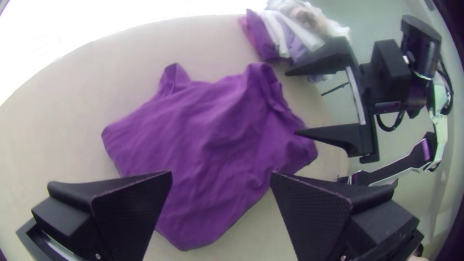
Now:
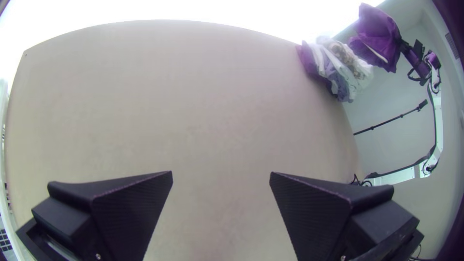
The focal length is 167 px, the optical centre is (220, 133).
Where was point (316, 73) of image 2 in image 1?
[276, 57]
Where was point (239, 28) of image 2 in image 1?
[135, 27]
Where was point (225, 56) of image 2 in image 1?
[112, 110]
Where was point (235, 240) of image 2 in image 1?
out of view
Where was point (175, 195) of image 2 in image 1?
out of view
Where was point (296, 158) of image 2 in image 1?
[270, 215]
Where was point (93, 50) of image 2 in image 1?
out of view
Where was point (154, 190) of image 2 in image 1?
on the gripper
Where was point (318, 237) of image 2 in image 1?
on the gripper
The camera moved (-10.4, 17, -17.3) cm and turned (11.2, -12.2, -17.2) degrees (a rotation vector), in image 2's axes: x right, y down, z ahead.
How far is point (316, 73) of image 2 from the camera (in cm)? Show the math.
Match in image 1: (276, 57)
Lens distortion: too large to triangulate
Depth ≈ 54.2 cm
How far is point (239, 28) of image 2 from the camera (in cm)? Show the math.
Match in image 1: (135, 27)
Lens distortion: too large to triangulate
Depth ≈ 46.1 cm
